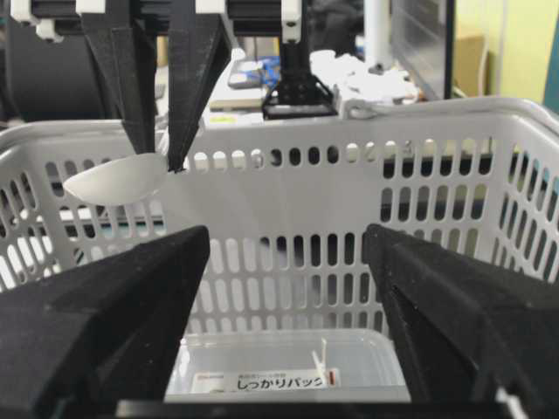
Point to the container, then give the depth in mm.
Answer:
(287,358), 419 mm

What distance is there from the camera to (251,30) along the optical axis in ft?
0.835

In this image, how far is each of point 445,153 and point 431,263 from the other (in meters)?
0.247

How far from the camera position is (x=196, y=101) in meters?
0.228

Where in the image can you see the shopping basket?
(370, 119)

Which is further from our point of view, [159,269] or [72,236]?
[72,236]

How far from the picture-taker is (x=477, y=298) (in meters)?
0.093

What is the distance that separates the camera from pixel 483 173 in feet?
1.176

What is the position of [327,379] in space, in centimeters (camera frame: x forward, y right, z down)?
(40.4, 3.6, 11.5)

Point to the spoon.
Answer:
[114, 179]

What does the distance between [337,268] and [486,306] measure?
317 mm

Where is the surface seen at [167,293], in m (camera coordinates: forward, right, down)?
(0.121, -0.023, 0.016)

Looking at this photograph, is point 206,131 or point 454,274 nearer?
point 454,274

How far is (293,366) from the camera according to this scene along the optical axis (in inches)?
16.35

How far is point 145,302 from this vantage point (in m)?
0.104

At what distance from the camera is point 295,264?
383 millimetres

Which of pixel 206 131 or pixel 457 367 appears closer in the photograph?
pixel 457 367

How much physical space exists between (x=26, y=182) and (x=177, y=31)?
19.3 centimetres

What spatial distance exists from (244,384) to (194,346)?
5.1cm

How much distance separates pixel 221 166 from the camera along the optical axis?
1.194ft
